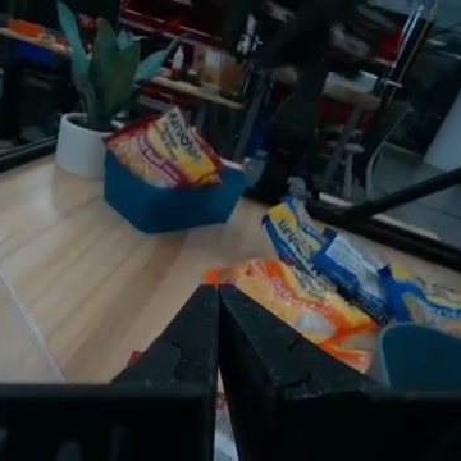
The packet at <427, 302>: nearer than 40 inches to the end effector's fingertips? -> yes
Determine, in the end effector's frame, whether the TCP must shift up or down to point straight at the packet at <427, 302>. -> down
